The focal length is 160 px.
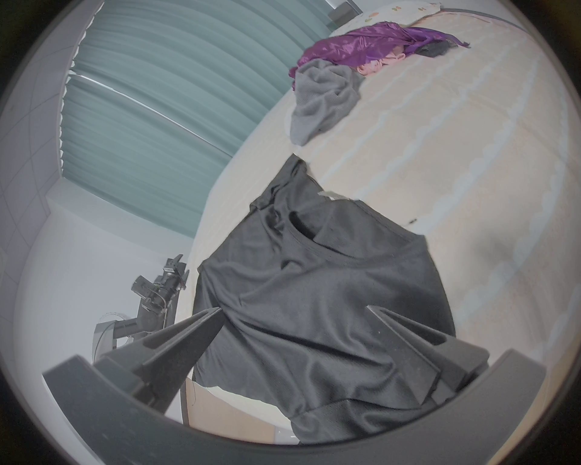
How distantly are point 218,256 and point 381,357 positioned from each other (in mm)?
453

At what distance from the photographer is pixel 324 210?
199 millimetres

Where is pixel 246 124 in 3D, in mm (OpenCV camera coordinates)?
(-423, -1044, 1305)

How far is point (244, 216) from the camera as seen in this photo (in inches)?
16.50

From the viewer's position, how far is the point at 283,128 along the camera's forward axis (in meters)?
0.495

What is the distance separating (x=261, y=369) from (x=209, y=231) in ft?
2.192

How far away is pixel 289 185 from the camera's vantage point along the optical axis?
296mm

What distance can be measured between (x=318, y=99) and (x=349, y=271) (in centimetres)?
30.9

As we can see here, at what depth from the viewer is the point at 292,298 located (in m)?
0.193

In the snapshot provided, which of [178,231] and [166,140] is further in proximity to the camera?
[178,231]

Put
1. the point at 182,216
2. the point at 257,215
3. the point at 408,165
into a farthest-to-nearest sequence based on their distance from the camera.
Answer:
the point at 182,216, the point at 257,215, the point at 408,165

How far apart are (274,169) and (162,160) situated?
6.018 ft

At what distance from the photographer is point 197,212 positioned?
83.88 inches

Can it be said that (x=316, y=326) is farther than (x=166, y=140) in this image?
No

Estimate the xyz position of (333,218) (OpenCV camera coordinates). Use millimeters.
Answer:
(52, -17, 183)

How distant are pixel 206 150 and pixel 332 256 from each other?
6.005 ft

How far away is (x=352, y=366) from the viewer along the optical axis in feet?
0.348

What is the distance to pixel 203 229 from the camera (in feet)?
2.812

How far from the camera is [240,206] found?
482 mm

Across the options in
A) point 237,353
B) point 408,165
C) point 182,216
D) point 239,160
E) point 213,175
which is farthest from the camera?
point 182,216

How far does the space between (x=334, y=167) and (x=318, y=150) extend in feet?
0.250

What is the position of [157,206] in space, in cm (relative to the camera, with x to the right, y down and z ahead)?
(-192.4, -37.9, 183.0)

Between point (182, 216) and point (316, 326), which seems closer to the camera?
point (316, 326)
